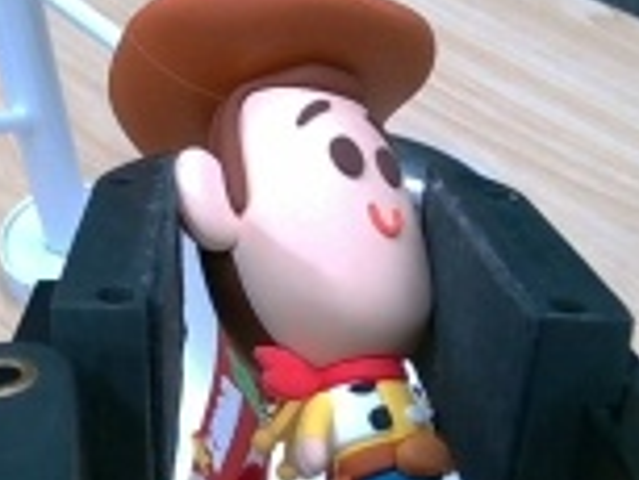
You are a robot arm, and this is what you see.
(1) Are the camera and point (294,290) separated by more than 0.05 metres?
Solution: Yep
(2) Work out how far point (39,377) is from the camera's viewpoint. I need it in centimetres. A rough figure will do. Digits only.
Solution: 7
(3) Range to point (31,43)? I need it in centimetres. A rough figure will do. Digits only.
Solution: 28
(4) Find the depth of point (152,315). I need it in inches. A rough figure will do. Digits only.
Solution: 3
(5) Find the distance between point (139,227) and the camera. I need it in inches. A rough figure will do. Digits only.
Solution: 3
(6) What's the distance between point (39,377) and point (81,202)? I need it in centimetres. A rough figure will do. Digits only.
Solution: 27
